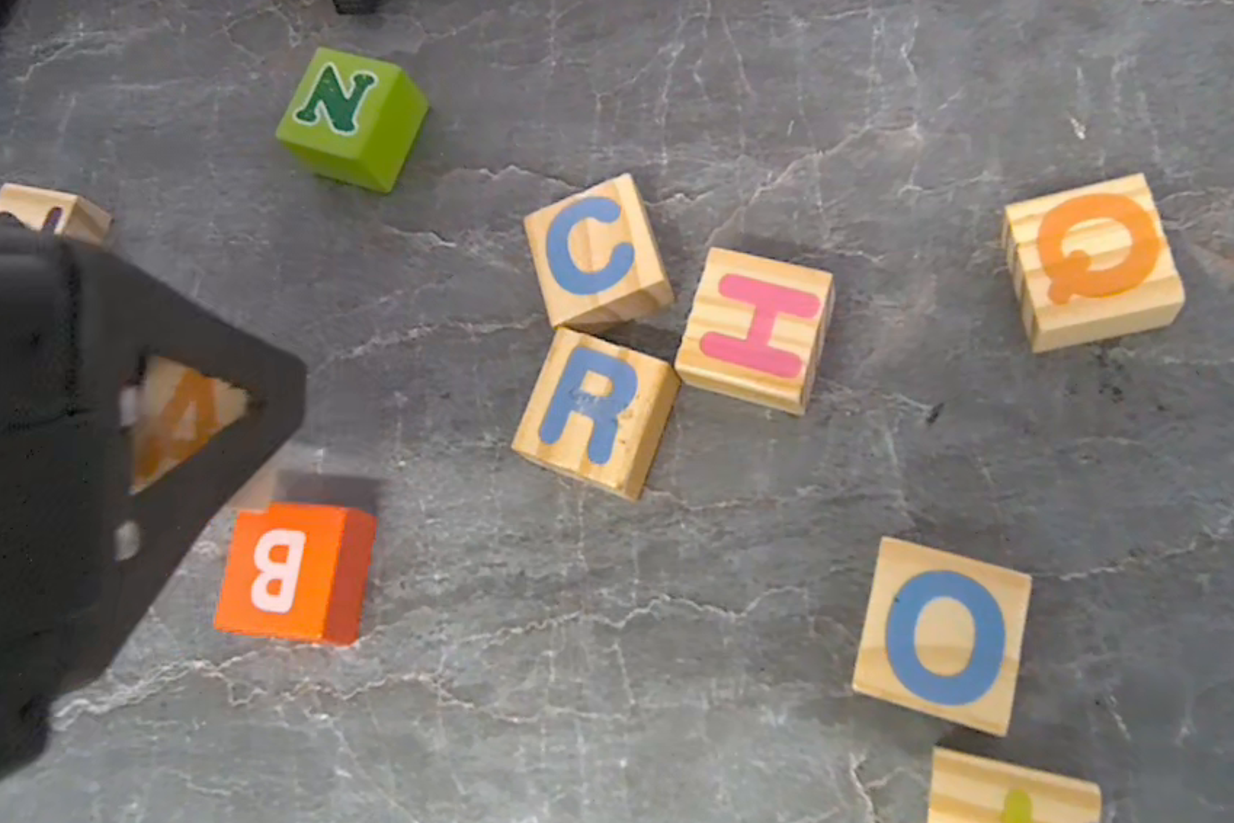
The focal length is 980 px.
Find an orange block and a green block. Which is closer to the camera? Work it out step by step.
Orange block: at (301, 551), depth ~ 23.1 cm
Green block: at (349, 128), depth ~ 26.4 cm
Depths: 23.1 < 26.4
Closer to the camera: orange block
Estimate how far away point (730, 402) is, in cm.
23.4
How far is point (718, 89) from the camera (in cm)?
26.2
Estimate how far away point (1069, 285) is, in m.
0.210
